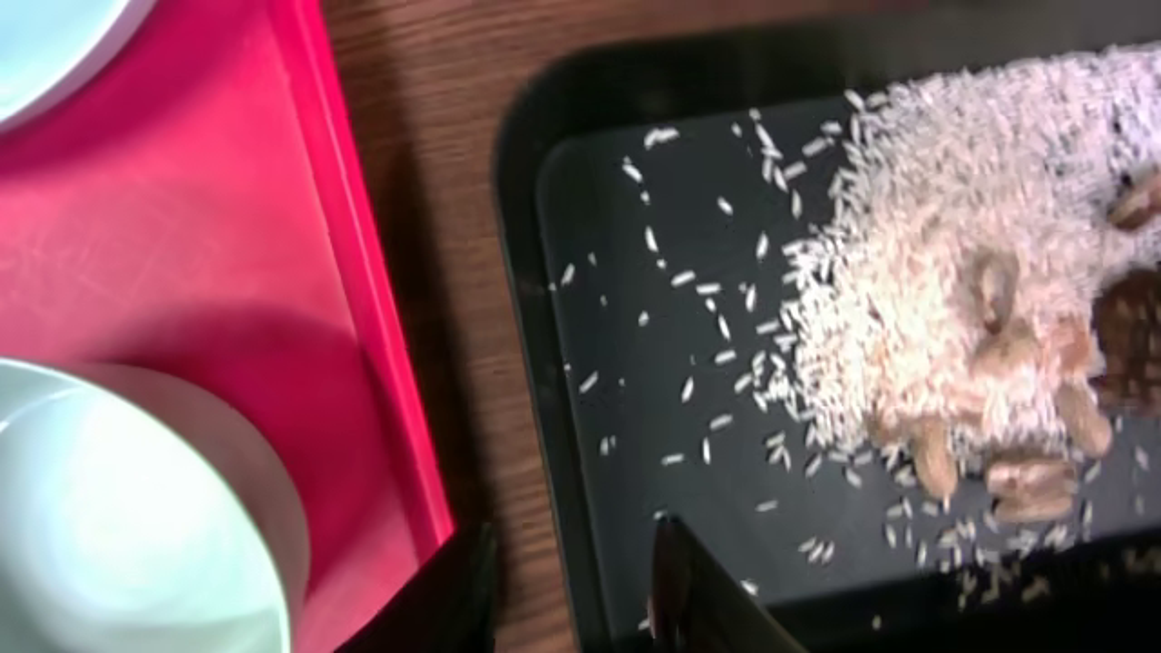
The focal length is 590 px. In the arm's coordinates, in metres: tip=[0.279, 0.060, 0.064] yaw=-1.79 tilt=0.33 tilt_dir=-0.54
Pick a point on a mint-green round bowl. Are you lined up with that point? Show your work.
Mint-green round bowl: pixel (129, 526)
Spot straight below the gripper: (547, 415)
Offset right in the image ≈ -0.115 m
Offset up in the image ≈ -0.030 m
Image right, in the arm's axes = (cos(yaw), sin(yaw)) = (cos(-1.79), sin(-1.79)) = (-0.217, -0.976)
Image up, in the arm's axes = (-sin(yaw), cos(yaw)) = (0.976, -0.217)
Move = offset right · image right + offset up · image up = -0.115 · (-0.217, -0.976) + (-0.030) · (0.976, -0.217) = (-0.004, 0.119) m
Target = tip + move = (0.279, 0.060) + (-0.004, 0.119) = (0.275, 0.179) m
Distance to move = √((-0.004)² + 0.119²) = 0.119 m
Lined up (within 0.02 m)? 0.119 ≥ 0.02, so no
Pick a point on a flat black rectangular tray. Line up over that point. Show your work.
Flat black rectangular tray: pixel (626, 390)
Spot straight below the gripper: (547, 415)
Offset right in the image ≈ 0.023 m
Offset up in the image ≈ 0.006 m
Image right, in the arm's axes = (cos(yaw), sin(yaw)) = (cos(-1.79), sin(-1.79)) = (-0.217, -0.976)
Image up, in the arm's axes = (-sin(yaw), cos(yaw)) = (0.976, -0.217)
Move = offset right · image right + offset up · image up = 0.023 · (-0.217, -0.976) + 0.006 · (0.976, -0.217) = (0.001, -0.024) m
Target = tip + move = (0.279, 0.060) + (0.001, -0.024) = (0.280, 0.036) m
Distance to move = √(0.001² + (-0.024)²) = 0.024 m
Lined up already (within 0.02 m)? 0.024 ≥ 0.02, so no
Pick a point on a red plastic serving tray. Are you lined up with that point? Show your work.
Red plastic serving tray: pixel (220, 272)
Spot straight below the gripper: (547, 415)
Offset right in the image ≈ -0.086 m
Offset up in the image ≈ 0.040 m
Image right, in the arm's axes = (cos(yaw), sin(yaw)) = (cos(-1.79), sin(-1.79)) = (-0.217, -0.976)
Image up, in the arm's axes = (-sin(yaw), cos(yaw)) = (0.976, -0.217)
Move = offset right · image right + offset up · image up = -0.086 · (-0.217, -0.976) + 0.040 · (0.976, -0.217) = (0.058, 0.075) m
Target = tip + move = (0.279, 0.060) + (0.058, 0.075) = (0.337, 0.135) m
Distance to move = √(0.058² + 0.075²) = 0.095 m
Lined up (within 0.02 m)? 0.095 ≥ 0.02, so no
